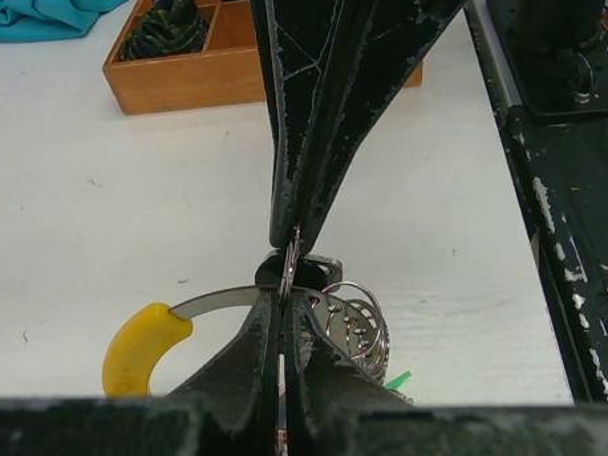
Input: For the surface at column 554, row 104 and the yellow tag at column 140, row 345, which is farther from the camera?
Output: surface at column 554, row 104
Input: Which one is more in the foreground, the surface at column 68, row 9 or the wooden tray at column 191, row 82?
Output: wooden tray at column 191, row 82
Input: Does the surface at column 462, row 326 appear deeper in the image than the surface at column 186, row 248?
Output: No
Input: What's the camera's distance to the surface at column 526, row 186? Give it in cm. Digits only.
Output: 34.0
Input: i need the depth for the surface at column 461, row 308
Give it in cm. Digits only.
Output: 28.5
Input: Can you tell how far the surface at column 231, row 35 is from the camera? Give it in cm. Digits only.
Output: 48.2
